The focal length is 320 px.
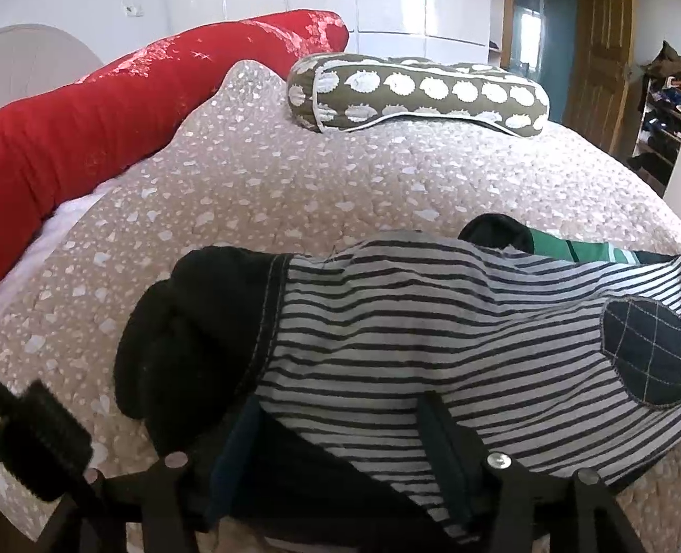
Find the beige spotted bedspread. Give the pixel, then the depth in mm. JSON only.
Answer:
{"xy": [262, 195], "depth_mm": 258}

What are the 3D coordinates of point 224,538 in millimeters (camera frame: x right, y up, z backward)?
(-42, -91, -81)

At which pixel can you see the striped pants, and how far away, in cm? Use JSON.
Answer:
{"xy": [445, 337], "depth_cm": 11.3}

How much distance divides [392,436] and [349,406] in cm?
1.8

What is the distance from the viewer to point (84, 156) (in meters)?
0.302

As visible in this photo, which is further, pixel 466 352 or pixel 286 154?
pixel 286 154

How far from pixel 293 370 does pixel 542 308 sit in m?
0.113

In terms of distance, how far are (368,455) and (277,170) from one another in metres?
0.277

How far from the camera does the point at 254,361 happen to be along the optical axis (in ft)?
0.352

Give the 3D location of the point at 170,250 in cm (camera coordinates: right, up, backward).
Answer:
(-12.1, 2.1, -20.8)

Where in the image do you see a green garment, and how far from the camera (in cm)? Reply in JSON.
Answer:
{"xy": [550, 248], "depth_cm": 15.7}

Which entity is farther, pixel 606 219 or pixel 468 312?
pixel 606 219

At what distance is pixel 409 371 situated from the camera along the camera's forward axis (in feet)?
0.355

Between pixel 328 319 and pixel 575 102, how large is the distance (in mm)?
3358

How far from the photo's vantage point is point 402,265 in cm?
12.8

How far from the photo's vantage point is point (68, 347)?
13.8cm

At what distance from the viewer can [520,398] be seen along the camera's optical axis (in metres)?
0.100

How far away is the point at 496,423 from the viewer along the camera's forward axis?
3.79 inches

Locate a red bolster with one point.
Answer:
(77, 132)

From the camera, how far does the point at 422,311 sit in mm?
116
